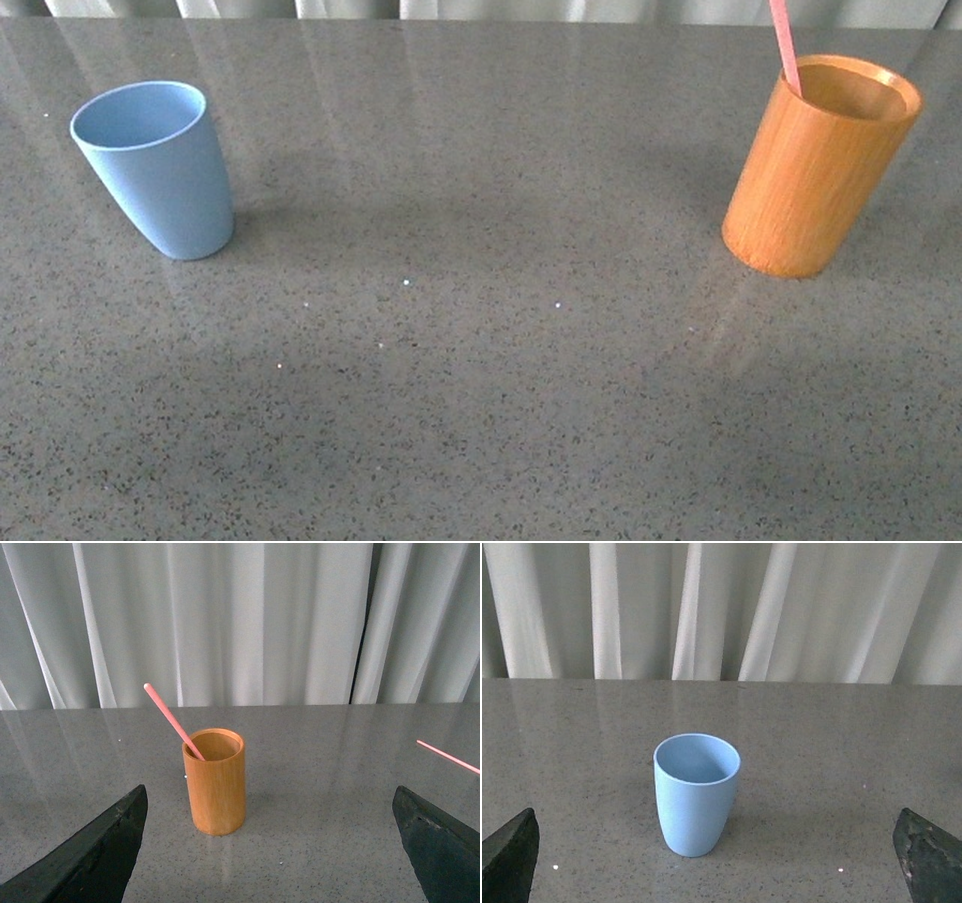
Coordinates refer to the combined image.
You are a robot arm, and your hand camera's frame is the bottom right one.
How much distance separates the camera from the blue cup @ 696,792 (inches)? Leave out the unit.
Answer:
14.0
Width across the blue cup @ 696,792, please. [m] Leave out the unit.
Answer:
0.070
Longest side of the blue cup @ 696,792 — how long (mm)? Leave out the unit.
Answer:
118
